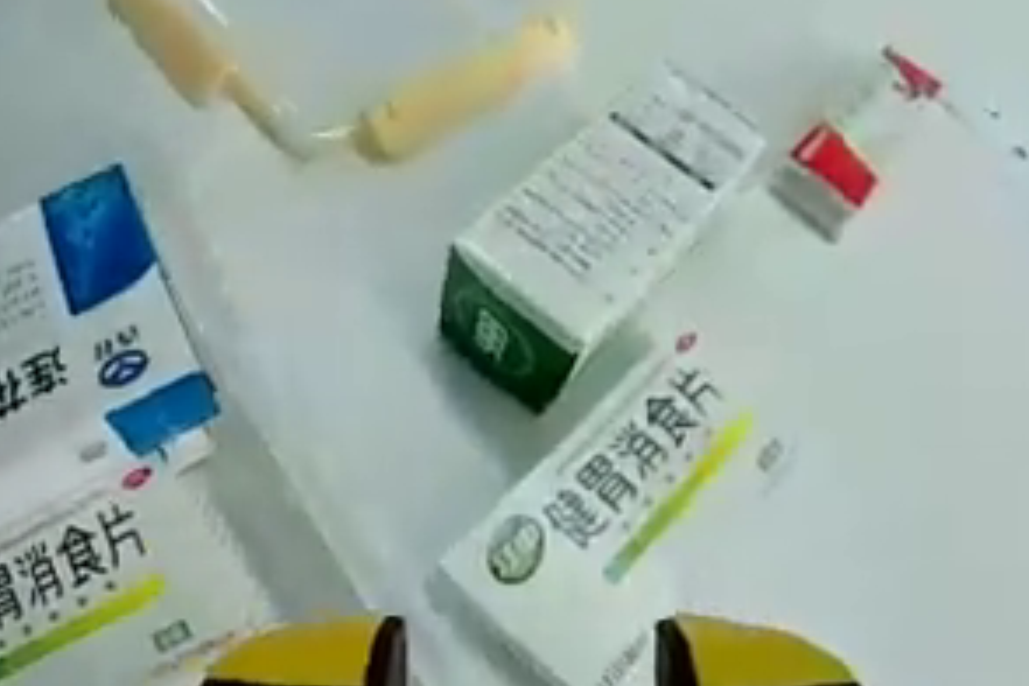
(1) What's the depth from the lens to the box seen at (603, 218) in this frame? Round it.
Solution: 22 centimeters.
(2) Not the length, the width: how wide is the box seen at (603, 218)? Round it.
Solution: 5 centimeters.
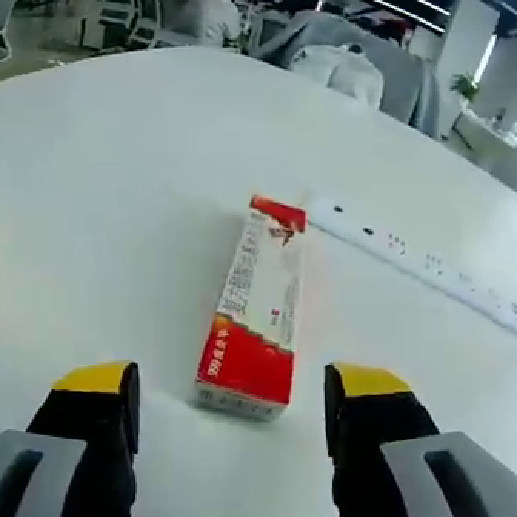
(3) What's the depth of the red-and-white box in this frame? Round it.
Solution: 13 centimeters.
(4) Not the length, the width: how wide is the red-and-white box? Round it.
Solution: 4 centimeters.
